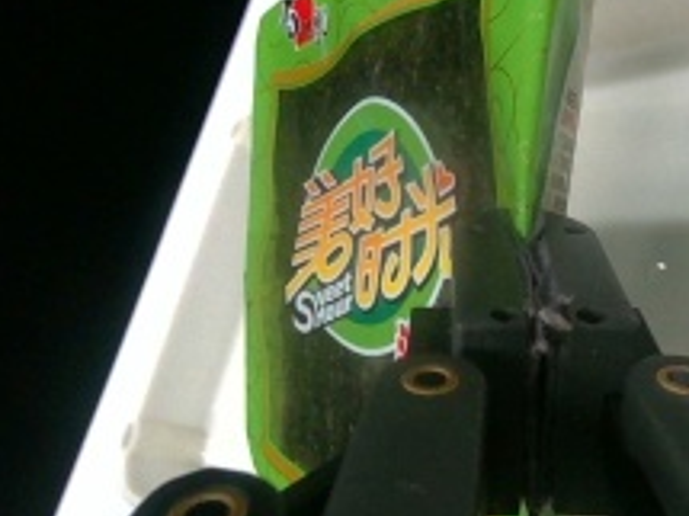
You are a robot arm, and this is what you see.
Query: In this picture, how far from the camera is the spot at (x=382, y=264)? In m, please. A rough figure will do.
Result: 0.16 metres
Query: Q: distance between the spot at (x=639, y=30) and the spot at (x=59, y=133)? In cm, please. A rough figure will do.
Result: 52 centimetres
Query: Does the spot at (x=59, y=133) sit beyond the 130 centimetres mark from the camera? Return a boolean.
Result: false
